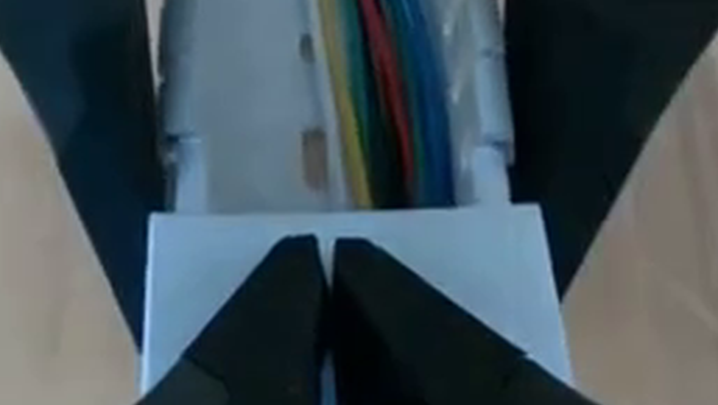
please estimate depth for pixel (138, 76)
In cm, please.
Pixel (138, 76) has a depth from the camera of 10.7cm.
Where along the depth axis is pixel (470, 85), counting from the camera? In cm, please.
Looking through the camera, pixel (470, 85) is about 12.2cm away.
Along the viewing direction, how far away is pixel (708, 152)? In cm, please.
The distance between the lens and pixel (708, 152) is 16.4cm.
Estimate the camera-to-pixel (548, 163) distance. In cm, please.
From the viewpoint of this photo, pixel (548, 163) is 12.0cm away.
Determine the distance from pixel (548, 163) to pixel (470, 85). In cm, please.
Taking depth into account, pixel (548, 163) and pixel (470, 85) are 1.4cm apart.
